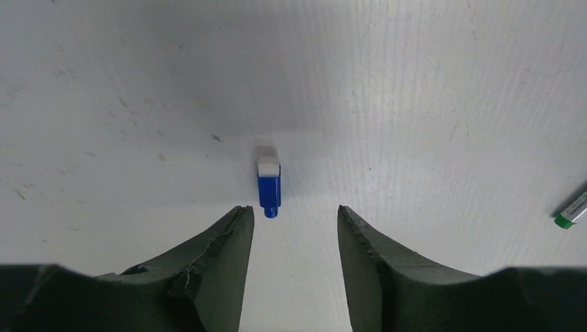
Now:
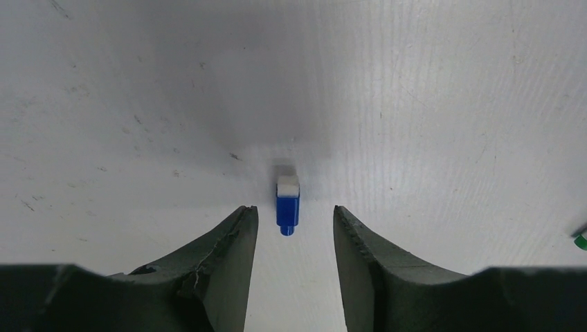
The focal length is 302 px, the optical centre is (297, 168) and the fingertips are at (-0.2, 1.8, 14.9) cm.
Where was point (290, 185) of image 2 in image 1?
[270, 164]
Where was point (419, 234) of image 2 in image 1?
[401, 216]
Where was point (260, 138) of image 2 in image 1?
[240, 119]
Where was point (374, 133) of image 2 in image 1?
[348, 111]
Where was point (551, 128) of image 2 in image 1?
[517, 101]
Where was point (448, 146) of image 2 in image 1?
[420, 124]
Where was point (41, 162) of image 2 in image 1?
[32, 148]
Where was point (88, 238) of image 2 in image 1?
[79, 228]
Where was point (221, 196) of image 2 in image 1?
[206, 180]
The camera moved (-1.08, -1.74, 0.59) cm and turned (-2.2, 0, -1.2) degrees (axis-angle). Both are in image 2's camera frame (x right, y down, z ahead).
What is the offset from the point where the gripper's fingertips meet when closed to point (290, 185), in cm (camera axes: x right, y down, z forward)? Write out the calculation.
Match in image 1: (270, 164)
Lens distortion: small
Corrected for the turn = (270, 164) rotated by (2.2, 0, 1.2) degrees = (270, 152)
Disparity in y = 152 - 185 = -33 px
Pixels from centre = 152 - 168 = -16 px
Depth = (focal length × move down - pixels from centre × move ahead) / disparity = (302 × (-1.74) - (-16) × 0.59) / (-33) = (-525.48 - (-9.44)) / (-33) = -516.04 / (-33) = 15.6 cm
Right of the camera = (x - centre x) × depth / focal length = (290 - 297) × 15.6 / 302 = -0.4 cm
Down from the camera = (y - centre y) × depth / focal length = (185 - 168) × 15.6 / 302 = 0.9 cm
From the fingertips = (right, down, depth) - fingertips = (-0.4, 0.9, 15.6) - (-0.2, 1.8, 14.9) = (-0.2, -0.9, 0.7) cm
If I closed now, would that point be between the fingertips? maybe
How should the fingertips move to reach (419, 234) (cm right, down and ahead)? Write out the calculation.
Match in image 1: (401, 216)
Lens distortion: small
Corrected for the turn = (401, 216) rotated by (2.2, 0, 1.2) degrees = (400, 206)
Disparity in y = 206 - 234 = -28 px
Pixels from centre = 206 - 168 = 38 px
Depth = (focal length × move down - pixels from centre × move ahead) / disparity = (302 × (-1.74) - 38 × 0.59) / (-28) = (-525.48 - 22.42) / (-28) = -547.9 / (-28) = 19.6 cm
Right of the camera = (x - centre x) × depth / focal length = (419 - 297) × 19.6 / 302 = 7.9 cm
Down from the camera = (y - centre y) × depth / focal length = (234 - 168) × 19.6 / 302 = 4.3 cm
From the fingertips = (right, down, depth) - fingertips = (7.9, 4.3, 19.6) - (-0.2, 1.8, 14.9) = (8.1, 2.5, 4.7) cm
If I closed now, would that point be between the fingertips? no
